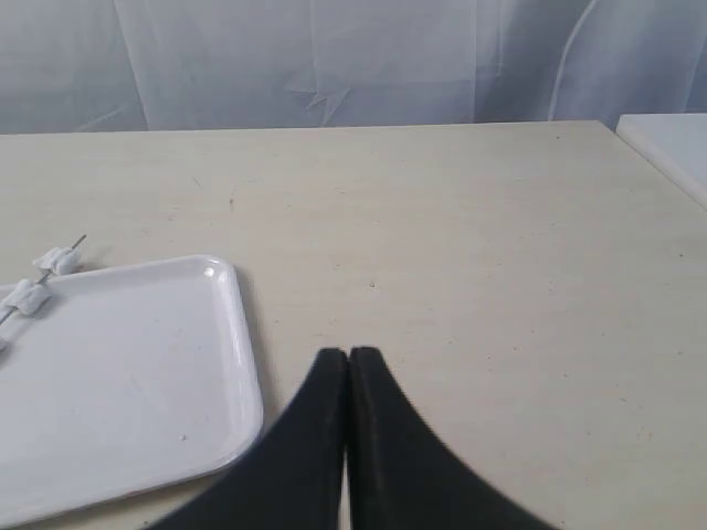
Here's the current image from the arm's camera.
Input: With the picture turned half a revolution, where would the bare metal skewer @ (42,281) lie relative to the gripper, left or right? Format: JSON
Output: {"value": "right"}
Input: If I poke the glossy white rectangular plastic tray @ (130,392) on its left side, will it slide toward the centre of the photo? Format: JSON
Output: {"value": "yes"}
